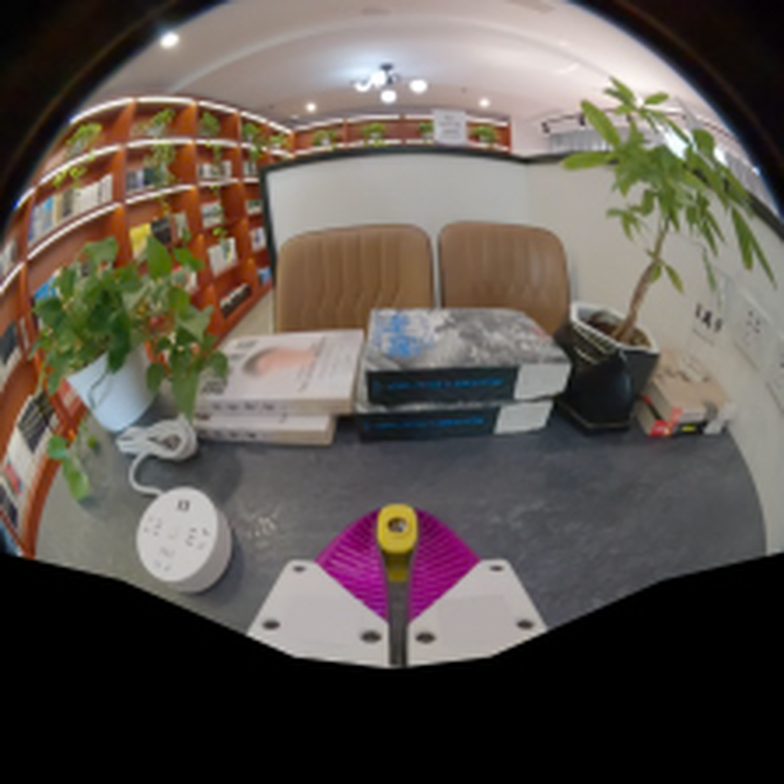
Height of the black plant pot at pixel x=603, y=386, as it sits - 11 centimetres.
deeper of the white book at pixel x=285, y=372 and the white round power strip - The white book.
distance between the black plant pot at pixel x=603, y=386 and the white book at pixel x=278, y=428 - 35 centimetres.
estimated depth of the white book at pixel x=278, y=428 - 31 centimetres.
